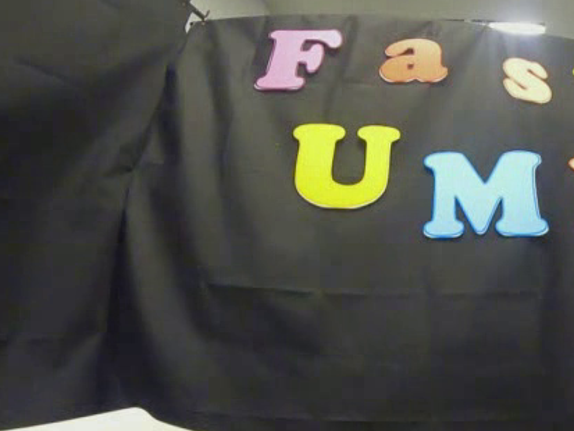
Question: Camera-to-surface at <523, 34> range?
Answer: 1.43 meters

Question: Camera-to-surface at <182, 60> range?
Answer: 1.50 meters

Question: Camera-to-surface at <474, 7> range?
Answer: 2.45 meters

